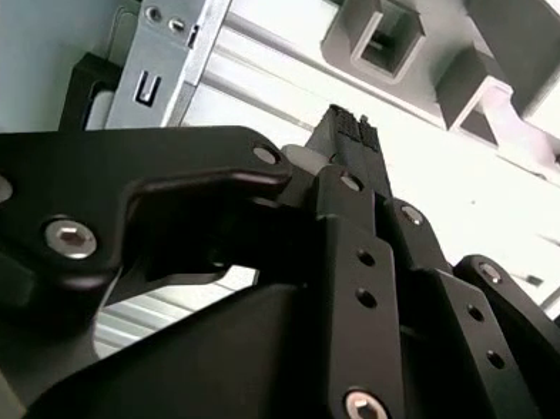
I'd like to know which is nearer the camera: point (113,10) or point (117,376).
point (117,376)

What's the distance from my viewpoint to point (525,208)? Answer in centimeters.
39.8

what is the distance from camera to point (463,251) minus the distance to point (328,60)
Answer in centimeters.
8.2

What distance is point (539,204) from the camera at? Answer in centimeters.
39.5

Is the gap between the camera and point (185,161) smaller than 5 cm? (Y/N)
N

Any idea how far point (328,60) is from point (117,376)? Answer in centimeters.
30.1

